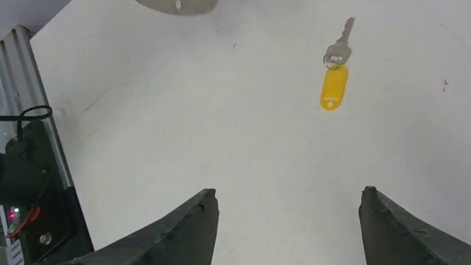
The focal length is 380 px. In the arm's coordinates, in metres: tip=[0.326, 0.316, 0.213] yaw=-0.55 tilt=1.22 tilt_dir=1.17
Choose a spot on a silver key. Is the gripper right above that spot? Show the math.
Silver key: at (338, 51)
Going straight down, the gripper lands at: (376, 238)
Gap right in the picture ~ -0.023 m
Gap up in the picture ~ 0.185 m
Picture right, in the arm's axes = (cos(yaw), sin(yaw)) = (cos(-0.55), sin(-0.55)) = (0.853, -0.523)
Picture up, in the arm's axes = (-sin(yaw), cos(yaw)) = (0.523, 0.853)
Move = gap right * picture right + gap up * picture up = -0.023 * (0.853, -0.523) + 0.185 * (0.523, 0.853) = (0.077, 0.170) m
Goal = tip + move = (0.326, 0.316) + (0.077, 0.170) = (0.403, 0.486) m
Distance to move = sqrt(0.077**2 + 0.170**2) = 0.187 m
Lined up (within 0.02 m)? 0.187 >= 0.02, so no
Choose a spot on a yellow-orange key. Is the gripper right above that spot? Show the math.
Yellow-orange key: at (335, 79)
Going straight down, the gripper lands at: (376, 238)
Gap right in the picture ~ -0.028 m
Gap up in the picture ~ 0.155 m
Picture right, in the arm's axes = (cos(yaw), sin(yaw)) = (cos(-0.55), sin(-0.55)) = (0.853, -0.523)
Picture up, in the arm's axes = (-sin(yaw), cos(yaw)) = (0.523, 0.853)
Move = gap right * picture right + gap up * picture up = -0.028 * (0.853, -0.523) + 0.155 * (0.523, 0.853) = (0.057, 0.147) m
Goal = tip + move = (0.326, 0.316) + (0.057, 0.147) = (0.383, 0.463) m
Distance to move = sqrt(0.057**2 + 0.147**2) = 0.158 m
Lined up (within 0.02 m)? 0.158 >= 0.02, so no
